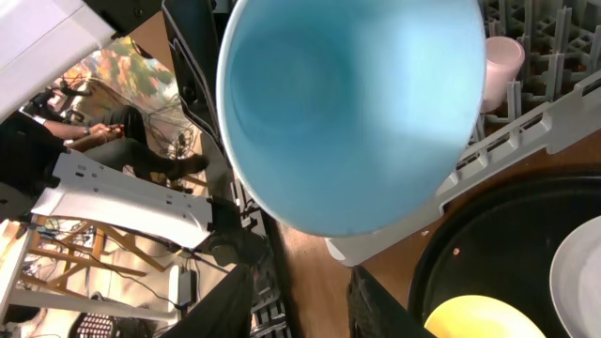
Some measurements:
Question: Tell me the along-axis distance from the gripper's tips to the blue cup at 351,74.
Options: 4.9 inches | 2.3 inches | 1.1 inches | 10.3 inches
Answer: 2.3 inches

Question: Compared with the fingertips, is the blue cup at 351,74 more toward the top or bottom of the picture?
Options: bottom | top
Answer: top

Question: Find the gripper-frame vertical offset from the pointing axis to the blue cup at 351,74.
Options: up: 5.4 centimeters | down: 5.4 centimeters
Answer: up: 5.4 centimeters

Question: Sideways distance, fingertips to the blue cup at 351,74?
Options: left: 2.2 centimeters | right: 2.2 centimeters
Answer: right: 2.2 centimeters

